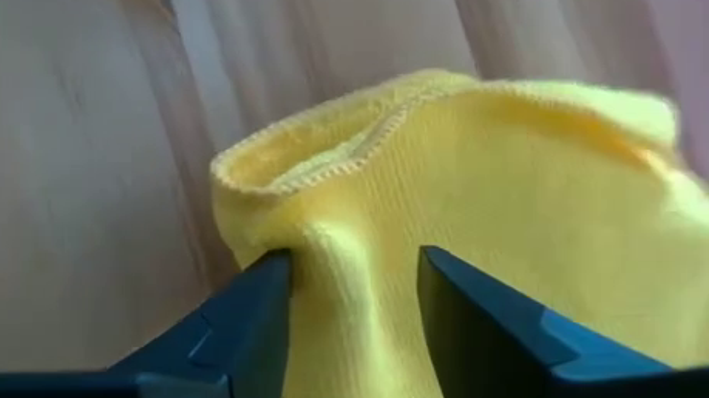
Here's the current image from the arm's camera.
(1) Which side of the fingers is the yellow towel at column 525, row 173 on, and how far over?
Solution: Right by 4.6 cm.
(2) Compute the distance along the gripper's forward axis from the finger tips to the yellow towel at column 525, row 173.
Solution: 2.8 cm.
